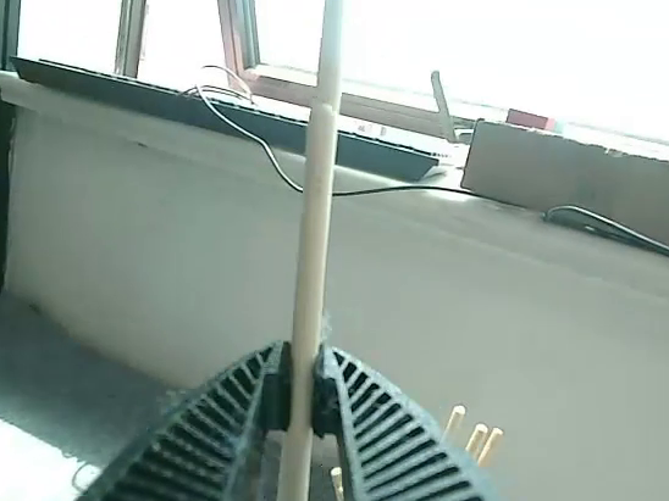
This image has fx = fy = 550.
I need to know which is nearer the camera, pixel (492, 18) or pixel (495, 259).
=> pixel (495, 259)
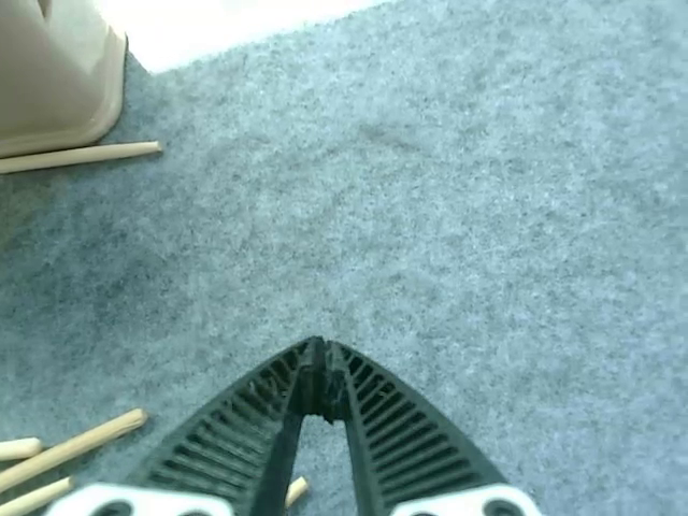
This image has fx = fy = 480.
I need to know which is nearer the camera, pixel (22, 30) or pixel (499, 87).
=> pixel (22, 30)
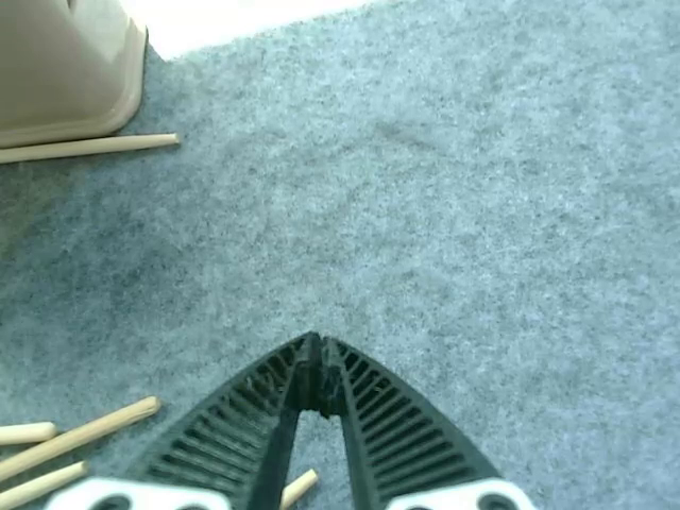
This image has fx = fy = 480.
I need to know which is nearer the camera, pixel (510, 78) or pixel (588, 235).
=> pixel (588, 235)
